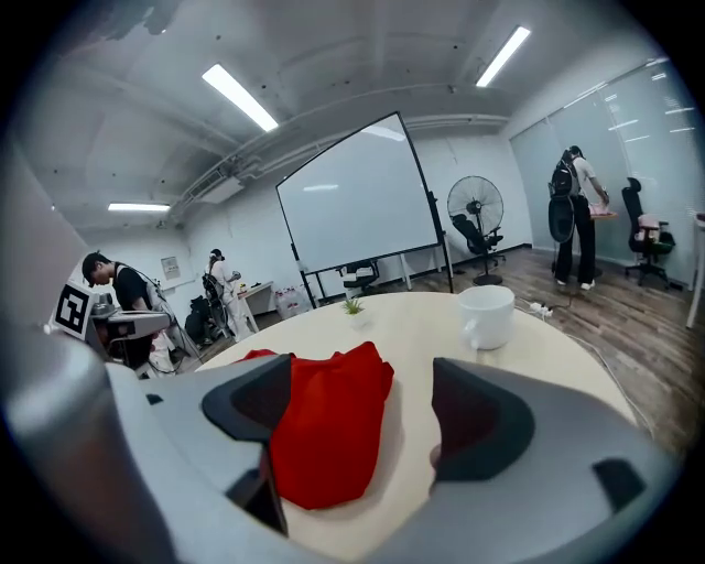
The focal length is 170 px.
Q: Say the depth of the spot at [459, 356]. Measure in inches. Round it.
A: 10 inches
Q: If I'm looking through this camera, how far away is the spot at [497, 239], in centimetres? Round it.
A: 233 centimetres
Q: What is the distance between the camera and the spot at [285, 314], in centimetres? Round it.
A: 296 centimetres
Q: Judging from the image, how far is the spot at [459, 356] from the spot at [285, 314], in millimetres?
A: 3173 millimetres
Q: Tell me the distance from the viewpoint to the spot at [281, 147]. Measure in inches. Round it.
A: 102 inches
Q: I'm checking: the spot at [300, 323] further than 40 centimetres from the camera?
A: yes
